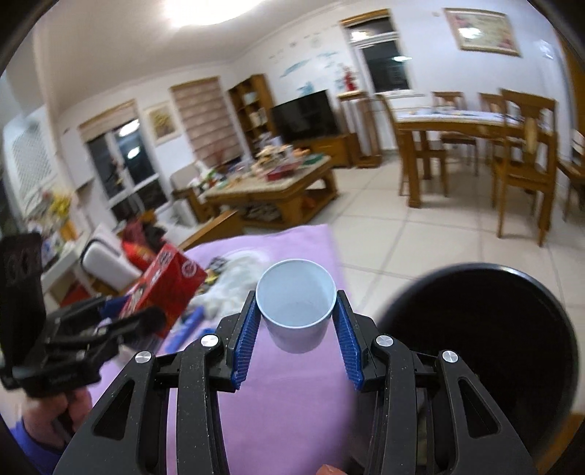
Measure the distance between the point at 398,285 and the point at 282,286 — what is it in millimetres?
1233

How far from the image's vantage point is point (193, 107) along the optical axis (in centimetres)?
328.7

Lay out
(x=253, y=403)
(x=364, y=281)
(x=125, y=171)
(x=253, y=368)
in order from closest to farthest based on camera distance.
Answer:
(x=253, y=403), (x=253, y=368), (x=364, y=281), (x=125, y=171)

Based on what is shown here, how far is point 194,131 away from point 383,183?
3.263 meters

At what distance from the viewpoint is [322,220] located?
6.769 feet

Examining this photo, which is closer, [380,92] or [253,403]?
[253,403]

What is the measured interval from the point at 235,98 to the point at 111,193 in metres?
2.916

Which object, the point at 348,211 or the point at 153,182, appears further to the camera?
the point at 153,182

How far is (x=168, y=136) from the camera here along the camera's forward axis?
10.056 feet

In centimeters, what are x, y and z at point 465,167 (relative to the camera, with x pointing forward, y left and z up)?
(215.8, -220.7, 101.0)

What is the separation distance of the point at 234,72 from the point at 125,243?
443.0cm

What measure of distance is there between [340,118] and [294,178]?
1.855 meters

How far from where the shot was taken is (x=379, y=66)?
2384mm

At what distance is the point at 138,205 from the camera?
110.44 inches

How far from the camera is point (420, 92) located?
7.380 ft

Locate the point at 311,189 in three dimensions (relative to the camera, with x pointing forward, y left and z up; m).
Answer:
(2.415, -0.201, 0.614)

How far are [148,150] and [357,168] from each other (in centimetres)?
331.5

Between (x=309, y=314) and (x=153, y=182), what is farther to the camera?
(x=153, y=182)

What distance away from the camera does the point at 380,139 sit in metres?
3.016

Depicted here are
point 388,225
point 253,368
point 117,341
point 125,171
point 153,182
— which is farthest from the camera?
point 153,182

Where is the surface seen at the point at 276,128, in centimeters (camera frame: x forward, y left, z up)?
(361.2, 30.0, 207.6)

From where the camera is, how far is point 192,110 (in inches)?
128.88

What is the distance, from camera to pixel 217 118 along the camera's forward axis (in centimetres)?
369.2
